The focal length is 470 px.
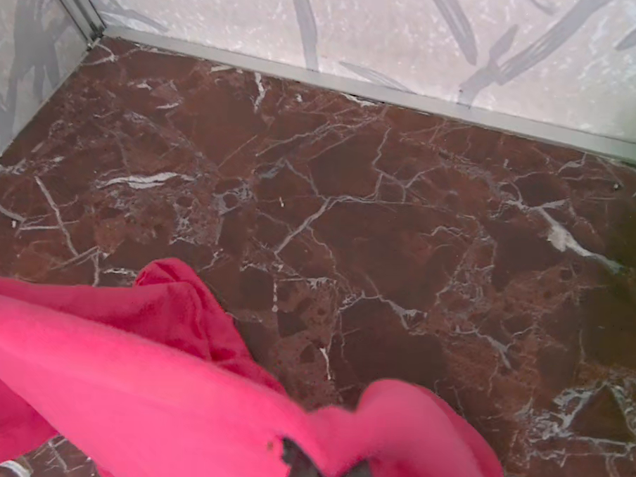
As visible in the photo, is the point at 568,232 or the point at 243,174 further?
the point at 243,174

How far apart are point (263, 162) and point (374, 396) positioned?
457 mm

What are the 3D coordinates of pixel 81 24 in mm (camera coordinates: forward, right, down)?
(725, -374, -317)

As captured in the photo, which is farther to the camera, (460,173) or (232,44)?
(232,44)

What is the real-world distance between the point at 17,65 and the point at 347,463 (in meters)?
0.787

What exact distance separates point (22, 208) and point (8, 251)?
0.177 feet

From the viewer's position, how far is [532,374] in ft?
1.321

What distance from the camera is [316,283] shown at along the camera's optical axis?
0.470m

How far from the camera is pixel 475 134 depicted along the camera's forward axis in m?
0.513

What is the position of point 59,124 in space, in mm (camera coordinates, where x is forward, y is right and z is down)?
(632, -348, -146)

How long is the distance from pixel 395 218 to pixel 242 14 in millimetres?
330

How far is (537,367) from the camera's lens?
0.405 metres

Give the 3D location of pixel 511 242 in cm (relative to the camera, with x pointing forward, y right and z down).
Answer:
(45.4, 18.5, 0.2)

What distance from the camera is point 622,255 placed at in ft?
1.414

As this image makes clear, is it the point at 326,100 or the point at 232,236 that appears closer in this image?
the point at 232,236

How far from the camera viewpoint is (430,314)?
0.438m

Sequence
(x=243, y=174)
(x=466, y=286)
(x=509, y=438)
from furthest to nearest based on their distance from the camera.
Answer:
(x=243, y=174) > (x=466, y=286) > (x=509, y=438)

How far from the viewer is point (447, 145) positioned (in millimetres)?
513

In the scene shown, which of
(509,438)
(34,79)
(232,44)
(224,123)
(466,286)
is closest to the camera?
(509,438)

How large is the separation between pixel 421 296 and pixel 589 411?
0.505ft

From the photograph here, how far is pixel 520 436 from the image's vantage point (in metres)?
0.386

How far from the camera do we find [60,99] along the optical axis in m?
0.653

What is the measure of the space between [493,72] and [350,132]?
0.559ft
